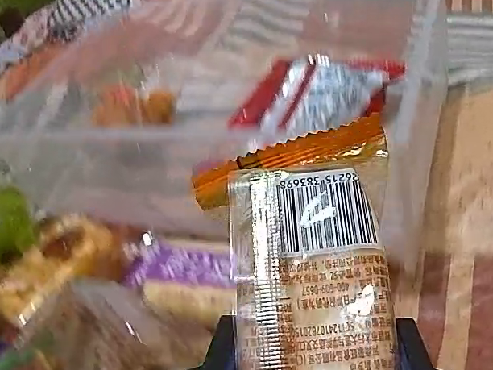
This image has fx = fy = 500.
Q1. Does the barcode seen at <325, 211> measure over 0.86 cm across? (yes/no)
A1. Yes.

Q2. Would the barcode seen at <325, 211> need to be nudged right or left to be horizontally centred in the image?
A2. Left.

